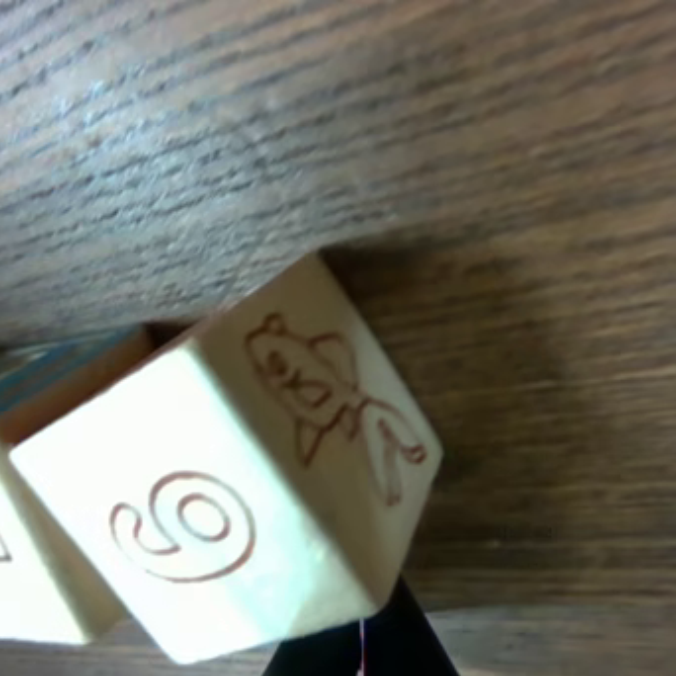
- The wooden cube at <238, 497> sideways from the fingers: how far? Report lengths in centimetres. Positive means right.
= -1.1
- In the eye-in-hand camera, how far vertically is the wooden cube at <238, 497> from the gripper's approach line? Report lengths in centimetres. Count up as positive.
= +3.5
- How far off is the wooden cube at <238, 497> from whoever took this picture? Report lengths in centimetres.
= 5.8
